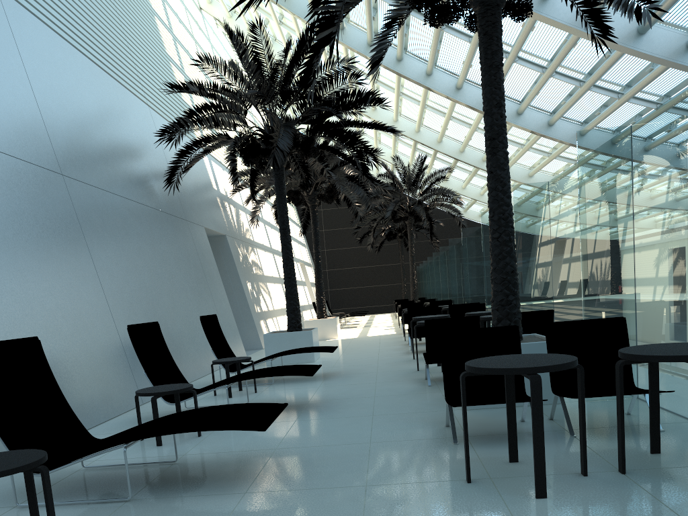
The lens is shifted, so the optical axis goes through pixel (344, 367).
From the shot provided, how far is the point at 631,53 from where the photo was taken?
11.2 metres

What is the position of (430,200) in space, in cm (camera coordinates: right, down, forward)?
(353, -680, 2393)

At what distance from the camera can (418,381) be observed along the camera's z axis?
8212mm

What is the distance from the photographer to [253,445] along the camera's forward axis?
208 inches

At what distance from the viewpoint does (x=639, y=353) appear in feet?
11.7

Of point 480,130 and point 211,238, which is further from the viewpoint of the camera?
point 480,130

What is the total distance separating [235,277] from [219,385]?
399 inches

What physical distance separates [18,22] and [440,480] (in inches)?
333

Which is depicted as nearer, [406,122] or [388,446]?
[388,446]

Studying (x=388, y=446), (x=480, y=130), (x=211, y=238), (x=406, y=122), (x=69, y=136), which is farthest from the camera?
(x=406, y=122)

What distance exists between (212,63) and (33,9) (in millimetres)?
2802

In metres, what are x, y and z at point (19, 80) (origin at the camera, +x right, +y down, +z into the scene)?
(-4.17, -3.68, 7.52)

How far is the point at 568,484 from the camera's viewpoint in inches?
142

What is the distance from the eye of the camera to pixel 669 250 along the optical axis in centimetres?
502

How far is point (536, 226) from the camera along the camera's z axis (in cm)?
847

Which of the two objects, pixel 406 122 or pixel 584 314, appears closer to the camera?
pixel 584 314

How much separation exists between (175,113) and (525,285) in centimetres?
1053

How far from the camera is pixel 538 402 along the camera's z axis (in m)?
3.35

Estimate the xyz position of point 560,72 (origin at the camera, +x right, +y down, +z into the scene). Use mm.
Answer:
(5189, -7065, 14071)

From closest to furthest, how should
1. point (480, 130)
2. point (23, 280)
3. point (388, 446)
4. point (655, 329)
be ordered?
point (388, 446), point (655, 329), point (23, 280), point (480, 130)

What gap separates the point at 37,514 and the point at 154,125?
1110 centimetres

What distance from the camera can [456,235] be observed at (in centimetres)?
3581

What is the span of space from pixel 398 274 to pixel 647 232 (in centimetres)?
3126
